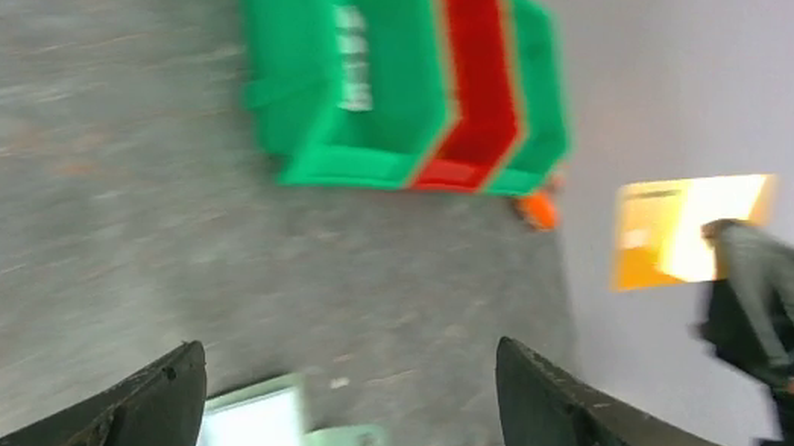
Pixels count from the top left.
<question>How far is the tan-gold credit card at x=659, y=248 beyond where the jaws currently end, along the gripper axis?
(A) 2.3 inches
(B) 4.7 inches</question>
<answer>B</answer>
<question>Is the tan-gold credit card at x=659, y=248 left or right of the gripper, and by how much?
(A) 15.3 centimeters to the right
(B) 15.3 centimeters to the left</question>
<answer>A</answer>
